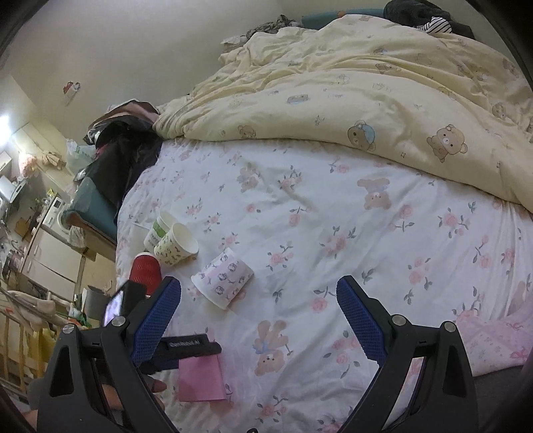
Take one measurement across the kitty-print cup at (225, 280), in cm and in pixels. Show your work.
True size: about 5.8 cm
Opposite edges: (208, 263), (237, 292)
Size in pixels = sqrt((237 - 208)^2 + (292 - 263)^2) = 41 px
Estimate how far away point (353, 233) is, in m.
0.27
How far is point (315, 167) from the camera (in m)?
0.36
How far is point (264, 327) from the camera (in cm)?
25.7
